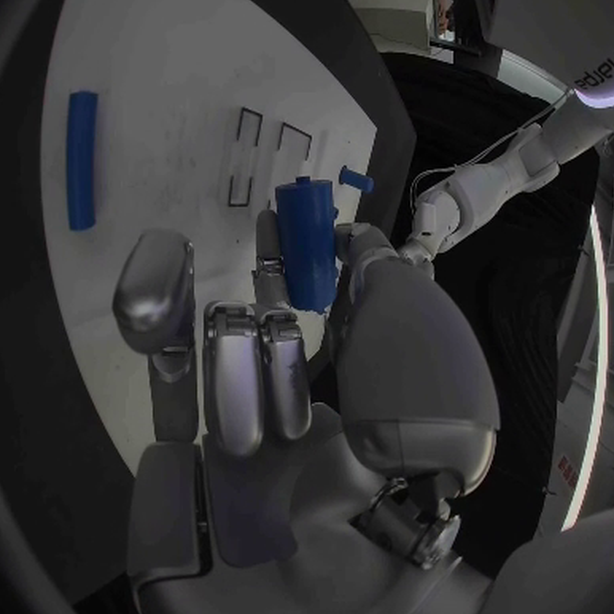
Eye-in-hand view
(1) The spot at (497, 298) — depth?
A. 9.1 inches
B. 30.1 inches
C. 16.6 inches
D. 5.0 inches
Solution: B
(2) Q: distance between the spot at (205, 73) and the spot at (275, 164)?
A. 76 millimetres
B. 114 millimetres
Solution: A
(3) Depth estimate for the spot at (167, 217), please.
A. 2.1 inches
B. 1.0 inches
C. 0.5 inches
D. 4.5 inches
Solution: D
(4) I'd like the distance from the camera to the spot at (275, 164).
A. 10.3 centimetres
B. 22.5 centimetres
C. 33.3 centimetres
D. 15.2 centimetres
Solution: D
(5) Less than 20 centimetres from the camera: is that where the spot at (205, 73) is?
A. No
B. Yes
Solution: B
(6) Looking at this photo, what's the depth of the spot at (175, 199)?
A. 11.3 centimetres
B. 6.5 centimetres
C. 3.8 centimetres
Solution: A
